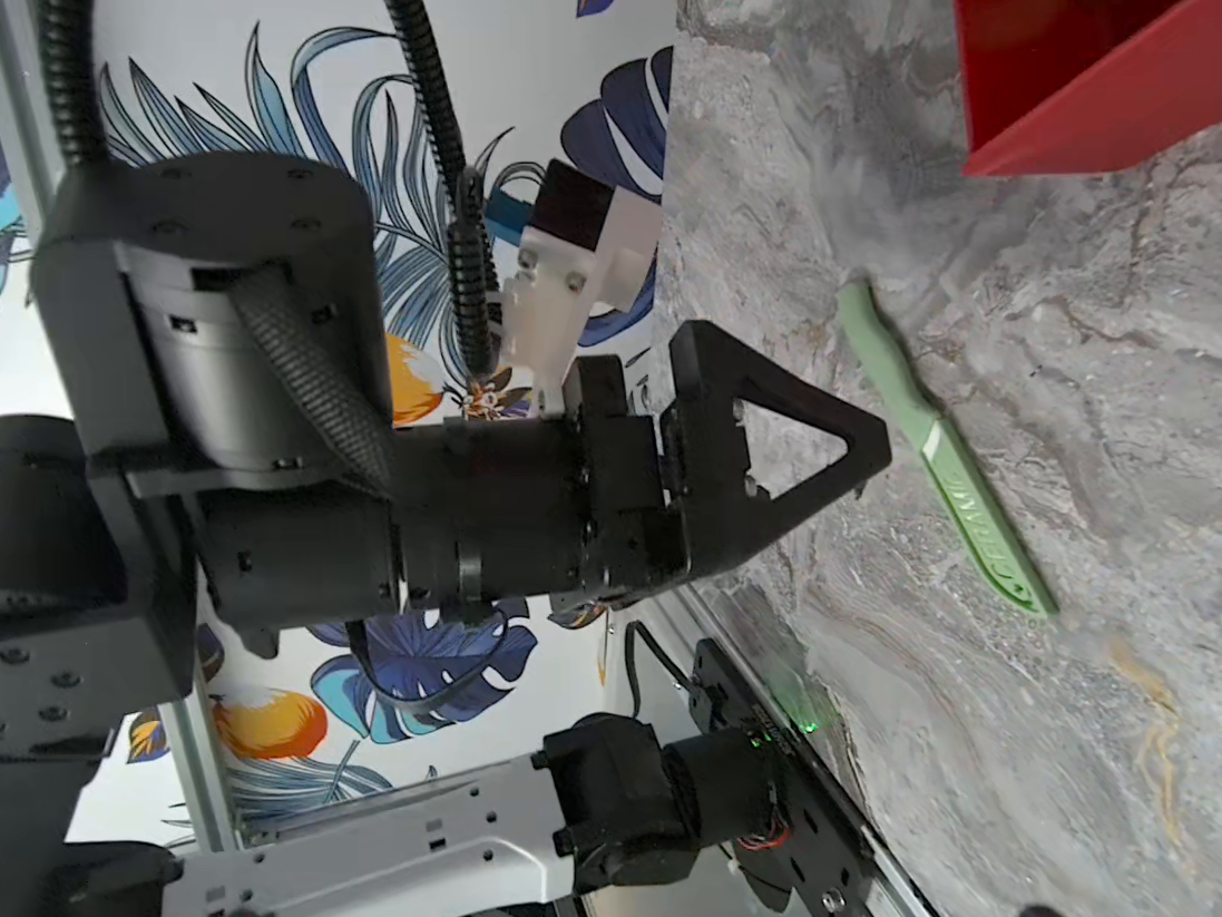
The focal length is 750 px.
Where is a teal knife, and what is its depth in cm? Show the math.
Position in the image: (936, 442)
Endpoints: (844, 287), (1035, 612)
Size in the image = √((1035 - 844)² + (612 - 287)²) = 377 px
Physical size ≈ 16.6 cm
Depth = focal length × physical size / size in the image = 750 × 16.6 / 377 = 33.0 cm
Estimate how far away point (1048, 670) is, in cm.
28.8
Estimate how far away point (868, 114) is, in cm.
34.5
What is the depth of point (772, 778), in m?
0.461
